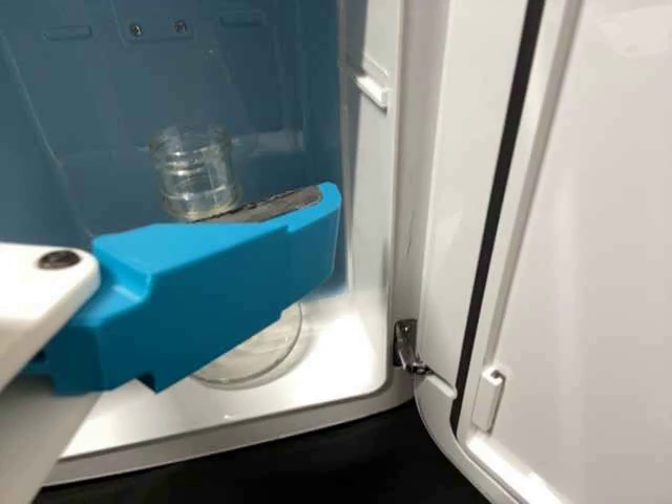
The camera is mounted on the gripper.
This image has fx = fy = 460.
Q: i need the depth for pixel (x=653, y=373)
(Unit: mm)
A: I'd estimate 139 mm.
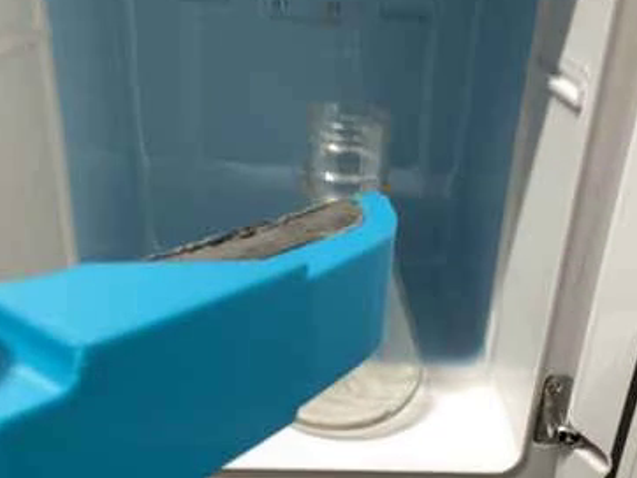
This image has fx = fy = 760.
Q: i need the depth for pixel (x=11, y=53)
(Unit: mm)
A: I'd estimate 308 mm.
